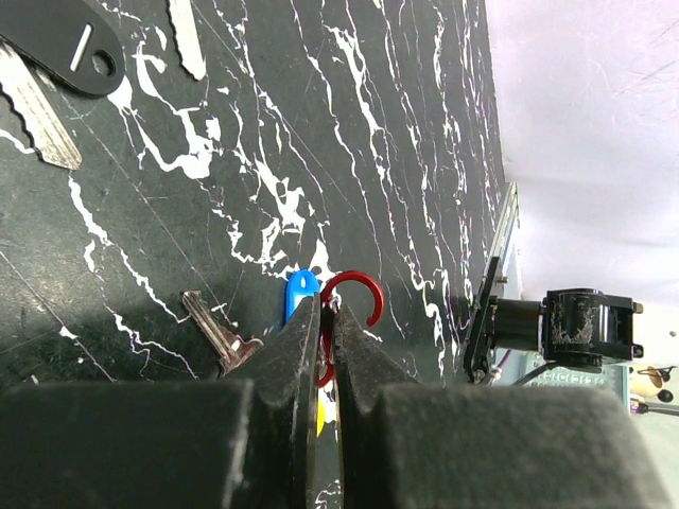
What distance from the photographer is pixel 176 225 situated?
13.0 cm

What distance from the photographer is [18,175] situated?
9.3 cm

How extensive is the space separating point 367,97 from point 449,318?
232 millimetres

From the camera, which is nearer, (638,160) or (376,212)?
(376,212)

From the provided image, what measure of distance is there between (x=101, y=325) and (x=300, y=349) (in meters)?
0.056

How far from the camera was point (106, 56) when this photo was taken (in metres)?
0.110

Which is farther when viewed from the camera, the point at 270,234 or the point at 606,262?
the point at 606,262

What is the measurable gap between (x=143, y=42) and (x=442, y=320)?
0.322 meters

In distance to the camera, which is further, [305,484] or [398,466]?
[305,484]

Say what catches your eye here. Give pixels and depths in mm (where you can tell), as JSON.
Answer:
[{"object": "bare metal key", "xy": [218, 334], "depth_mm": 144}, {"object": "blue-headed key", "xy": [300, 293]}, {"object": "red keyring", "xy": [358, 284]}]

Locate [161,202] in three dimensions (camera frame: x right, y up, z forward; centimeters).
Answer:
(-5.2, 1.7, 12.6)

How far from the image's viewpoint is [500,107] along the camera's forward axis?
24.15 inches

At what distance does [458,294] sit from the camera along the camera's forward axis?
0.422 meters

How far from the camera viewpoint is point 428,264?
33.8 centimetres

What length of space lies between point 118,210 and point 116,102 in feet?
0.097

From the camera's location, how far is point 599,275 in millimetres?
734

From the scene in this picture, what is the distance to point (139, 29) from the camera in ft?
0.387

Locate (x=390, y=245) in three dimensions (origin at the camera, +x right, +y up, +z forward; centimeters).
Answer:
(3.9, 0.8, 27.2)
